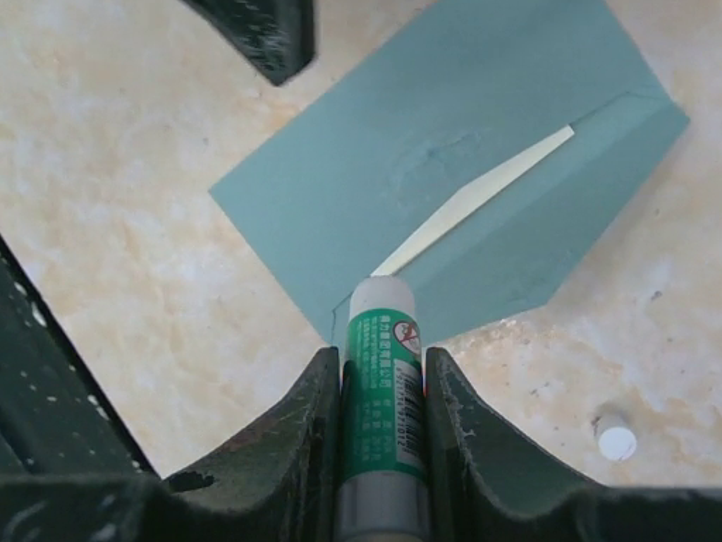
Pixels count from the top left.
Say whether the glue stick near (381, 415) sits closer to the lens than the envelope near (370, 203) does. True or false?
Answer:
True
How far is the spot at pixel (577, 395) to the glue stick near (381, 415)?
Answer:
9.4 inches
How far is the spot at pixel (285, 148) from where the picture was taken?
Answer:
12.9 inches
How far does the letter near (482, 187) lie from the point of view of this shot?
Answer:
12.5 inches
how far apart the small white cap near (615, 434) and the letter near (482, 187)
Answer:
5.8 inches
